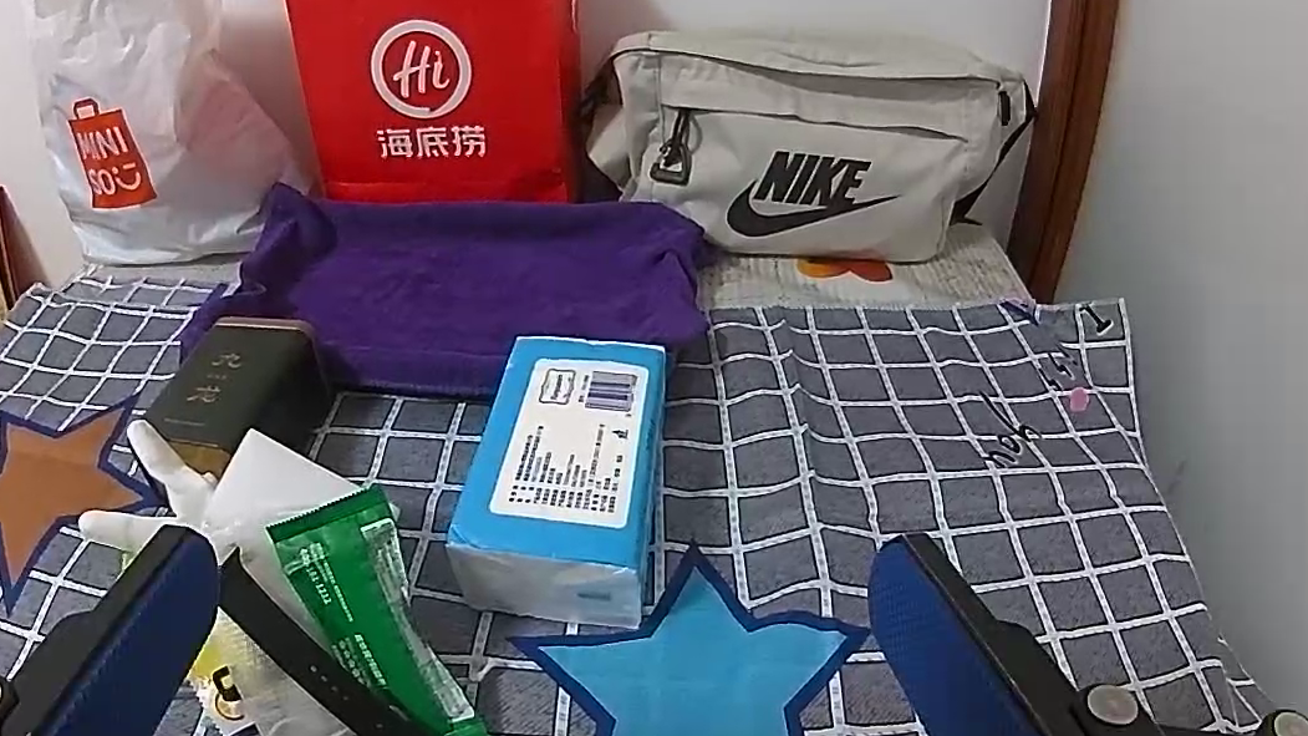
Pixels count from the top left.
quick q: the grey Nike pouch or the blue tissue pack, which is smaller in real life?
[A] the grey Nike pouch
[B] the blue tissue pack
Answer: B
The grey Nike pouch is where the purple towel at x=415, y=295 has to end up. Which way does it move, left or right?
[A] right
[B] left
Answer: A
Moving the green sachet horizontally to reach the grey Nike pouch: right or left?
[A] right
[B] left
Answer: A
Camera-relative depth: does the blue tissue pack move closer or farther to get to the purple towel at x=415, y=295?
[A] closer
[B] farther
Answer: B
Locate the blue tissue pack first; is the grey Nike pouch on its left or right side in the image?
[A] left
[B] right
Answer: B
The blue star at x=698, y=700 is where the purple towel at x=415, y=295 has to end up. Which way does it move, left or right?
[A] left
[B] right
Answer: B
